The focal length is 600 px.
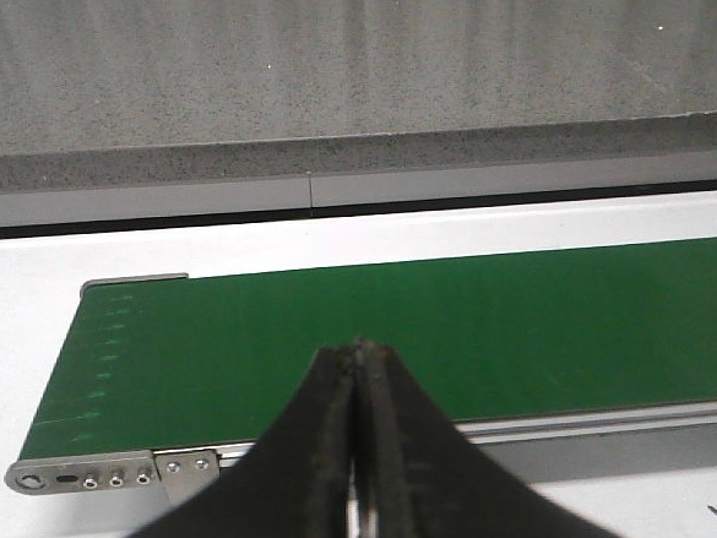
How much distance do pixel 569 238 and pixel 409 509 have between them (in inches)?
22.97

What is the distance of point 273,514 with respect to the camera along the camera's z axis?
0.197ft

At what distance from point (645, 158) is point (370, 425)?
24.92 inches

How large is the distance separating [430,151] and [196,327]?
0.989ft

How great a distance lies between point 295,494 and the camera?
0.211ft

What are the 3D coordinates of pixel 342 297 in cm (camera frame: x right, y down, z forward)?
(-1.2, 2.1, 44.1)

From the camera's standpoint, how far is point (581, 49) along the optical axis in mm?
737

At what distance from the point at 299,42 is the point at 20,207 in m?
0.390

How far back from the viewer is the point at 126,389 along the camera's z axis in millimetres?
377

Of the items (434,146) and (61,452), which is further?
(434,146)

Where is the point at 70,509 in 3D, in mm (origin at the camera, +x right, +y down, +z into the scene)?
(-183, 152, 390)

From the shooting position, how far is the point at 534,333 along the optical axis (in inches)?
16.02

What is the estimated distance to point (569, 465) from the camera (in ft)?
1.349

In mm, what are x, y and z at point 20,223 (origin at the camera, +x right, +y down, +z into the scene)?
(-344, -46, 614)

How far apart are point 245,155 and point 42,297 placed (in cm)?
22.4

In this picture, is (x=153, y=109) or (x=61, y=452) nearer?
(x=61, y=452)

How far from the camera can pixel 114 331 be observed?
0.416 m

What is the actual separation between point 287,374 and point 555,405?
0.163 meters

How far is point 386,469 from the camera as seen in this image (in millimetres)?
72

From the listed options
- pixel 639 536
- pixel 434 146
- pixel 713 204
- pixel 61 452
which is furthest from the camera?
pixel 713 204

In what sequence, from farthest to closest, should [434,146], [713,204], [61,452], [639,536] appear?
[713,204]
[434,146]
[639,536]
[61,452]

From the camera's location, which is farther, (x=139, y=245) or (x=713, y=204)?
(x=713, y=204)

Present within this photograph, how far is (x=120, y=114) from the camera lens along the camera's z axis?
0.618 m
